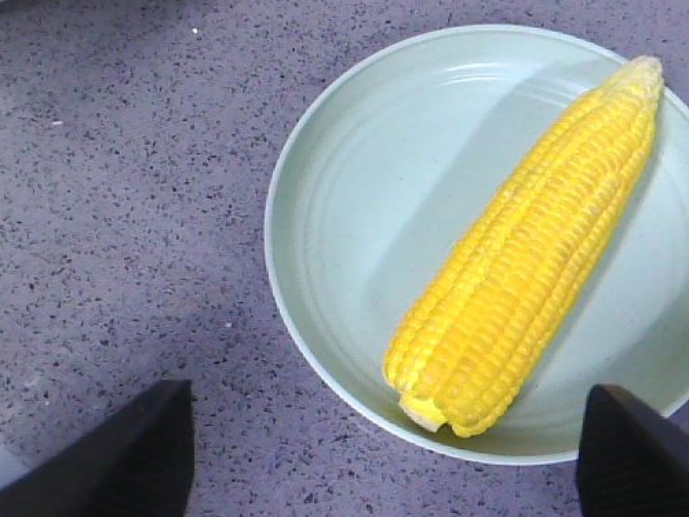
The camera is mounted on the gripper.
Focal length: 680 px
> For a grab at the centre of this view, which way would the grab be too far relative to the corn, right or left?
left
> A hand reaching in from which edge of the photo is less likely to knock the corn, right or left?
left
